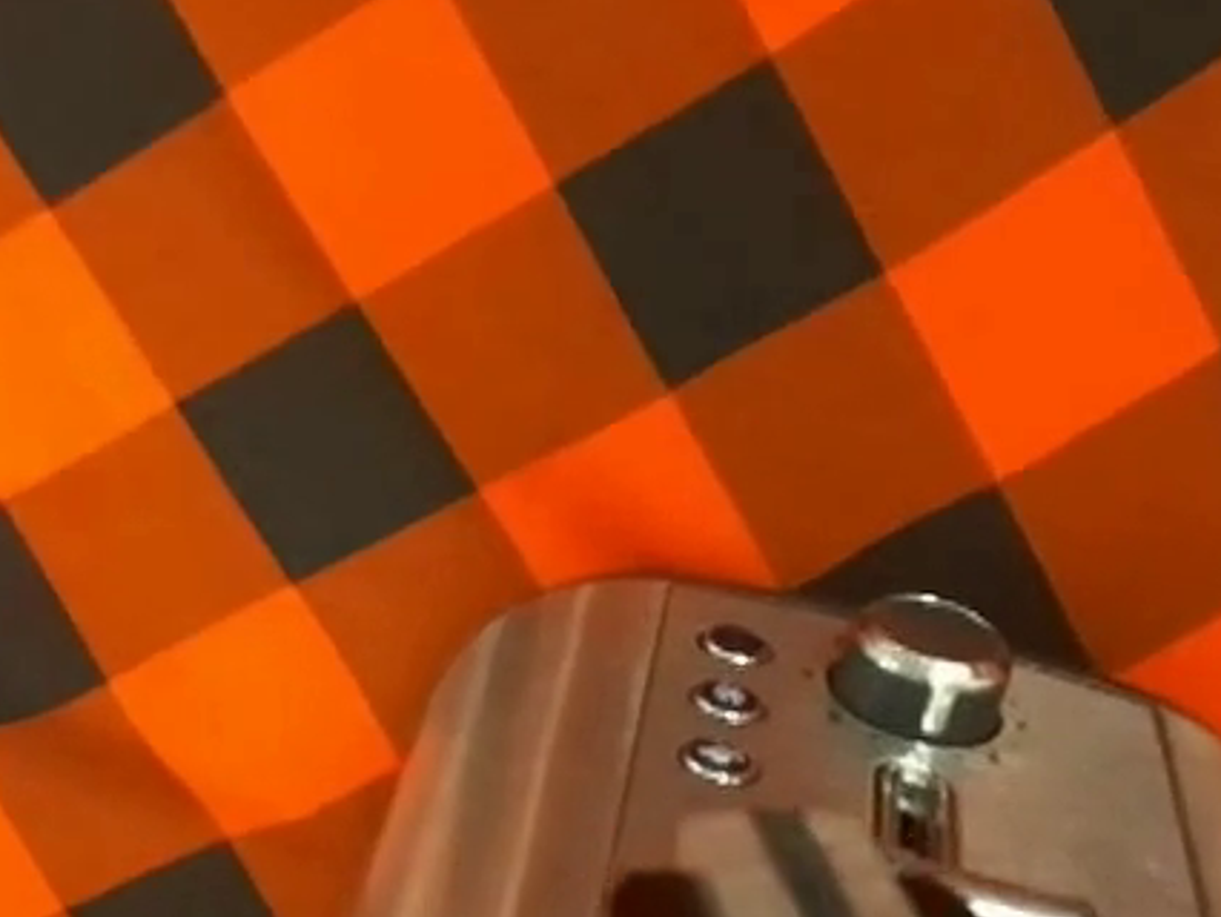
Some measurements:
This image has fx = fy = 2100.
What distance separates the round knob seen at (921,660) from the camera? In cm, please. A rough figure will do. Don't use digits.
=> Thirty-two centimetres
